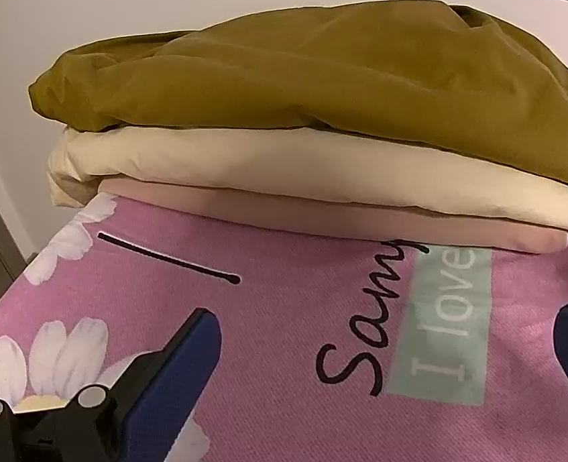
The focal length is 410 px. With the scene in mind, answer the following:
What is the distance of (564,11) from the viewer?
31.9cm

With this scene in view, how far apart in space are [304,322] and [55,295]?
0.547 feet

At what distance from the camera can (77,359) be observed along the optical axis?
0.694 ft

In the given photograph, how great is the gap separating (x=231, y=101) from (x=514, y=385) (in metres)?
0.233

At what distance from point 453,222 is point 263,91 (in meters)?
0.143

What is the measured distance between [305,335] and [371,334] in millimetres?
35

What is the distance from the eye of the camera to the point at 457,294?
22.7 centimetres

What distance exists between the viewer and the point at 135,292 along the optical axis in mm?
247

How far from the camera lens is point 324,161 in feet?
0.810

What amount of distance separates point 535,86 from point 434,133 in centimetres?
7.8

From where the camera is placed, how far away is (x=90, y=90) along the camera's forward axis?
0.943 feet

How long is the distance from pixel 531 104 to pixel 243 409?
23.6 cm

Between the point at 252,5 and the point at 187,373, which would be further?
the point at 252,5

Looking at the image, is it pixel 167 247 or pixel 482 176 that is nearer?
pixel 482 176

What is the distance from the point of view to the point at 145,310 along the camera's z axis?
237mm

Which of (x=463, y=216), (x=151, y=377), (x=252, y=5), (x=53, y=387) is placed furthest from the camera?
(x=252, y=5)

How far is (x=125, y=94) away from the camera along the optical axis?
0.279 meters

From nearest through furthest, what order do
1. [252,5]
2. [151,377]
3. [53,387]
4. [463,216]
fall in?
[151,377], [53,387], [463,216], [252,5]

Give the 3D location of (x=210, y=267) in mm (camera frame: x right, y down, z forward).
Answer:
(-47, 23, 260)

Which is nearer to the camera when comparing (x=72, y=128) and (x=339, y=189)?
(x=339, y=189)

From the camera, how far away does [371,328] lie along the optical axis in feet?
0.716

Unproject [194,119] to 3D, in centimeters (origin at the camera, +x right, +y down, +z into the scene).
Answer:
(-6.2, -7.2, 26.7)

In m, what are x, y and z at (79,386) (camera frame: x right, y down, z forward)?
(-0.118, 0.086, 0.199)
